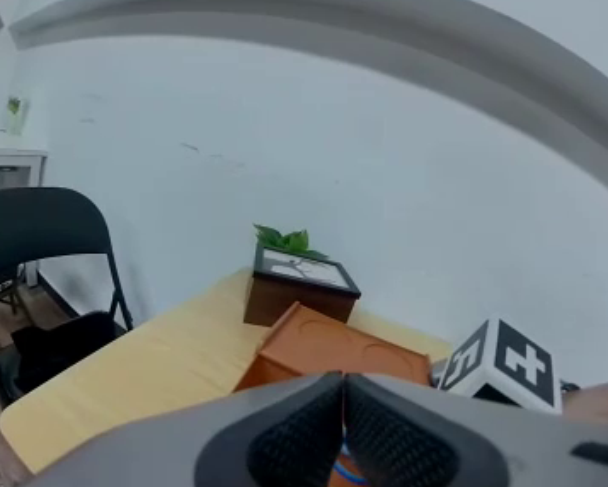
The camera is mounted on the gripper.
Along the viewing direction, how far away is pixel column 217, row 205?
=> approximately 76.3 cm
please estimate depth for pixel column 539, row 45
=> approximately 33.7 cm
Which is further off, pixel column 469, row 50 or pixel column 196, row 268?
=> pixel column 196, row 268
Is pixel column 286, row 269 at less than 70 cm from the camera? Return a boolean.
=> true
